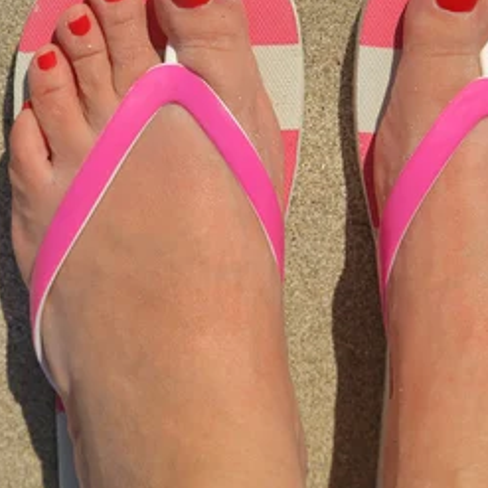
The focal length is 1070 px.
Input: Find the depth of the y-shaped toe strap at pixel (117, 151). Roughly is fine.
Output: 35 cm
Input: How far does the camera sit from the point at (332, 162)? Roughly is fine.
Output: 36 cm
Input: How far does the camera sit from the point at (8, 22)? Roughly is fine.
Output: 36 cm
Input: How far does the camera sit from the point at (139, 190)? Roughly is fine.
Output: 35 cm
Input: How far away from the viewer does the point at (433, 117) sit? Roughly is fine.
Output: 35 cm
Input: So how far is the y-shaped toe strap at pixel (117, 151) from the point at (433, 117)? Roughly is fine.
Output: 10 cm
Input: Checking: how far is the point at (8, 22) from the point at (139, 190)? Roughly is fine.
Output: 7 cm
